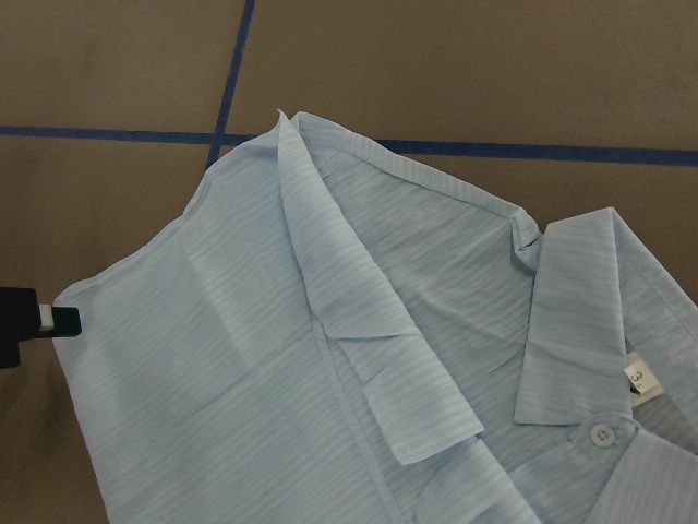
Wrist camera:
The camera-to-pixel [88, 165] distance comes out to 45.8 cm.
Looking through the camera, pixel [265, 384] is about 34.8 cm away.
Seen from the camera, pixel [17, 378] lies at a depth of 42.4 cm.
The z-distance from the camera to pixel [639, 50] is 32.2 cm.
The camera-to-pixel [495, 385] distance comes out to 30.2 cm.
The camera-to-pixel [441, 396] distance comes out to 30.7 cm.
